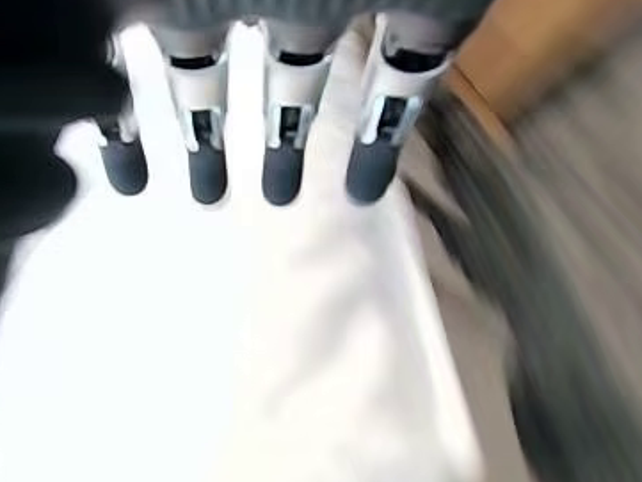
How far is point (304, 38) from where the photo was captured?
12.3 centimetres

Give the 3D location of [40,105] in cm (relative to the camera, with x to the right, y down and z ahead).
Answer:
(-3.2, -1.6, 6.0)

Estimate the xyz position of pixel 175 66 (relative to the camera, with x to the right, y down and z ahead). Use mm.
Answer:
(-35, -42, 133)

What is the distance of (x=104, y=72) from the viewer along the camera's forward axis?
2.58 inches

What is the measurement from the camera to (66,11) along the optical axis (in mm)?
58

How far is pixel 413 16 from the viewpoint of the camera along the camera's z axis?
0.327 ft

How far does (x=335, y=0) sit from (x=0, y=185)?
0.176ft

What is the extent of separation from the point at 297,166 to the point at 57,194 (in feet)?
0.426

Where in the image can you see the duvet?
(233, 417)

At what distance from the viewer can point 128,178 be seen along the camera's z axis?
0.155 meters

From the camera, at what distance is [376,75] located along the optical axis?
0.460 ft

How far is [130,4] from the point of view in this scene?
0.064 meters

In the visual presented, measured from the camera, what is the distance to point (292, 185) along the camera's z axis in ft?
0.679
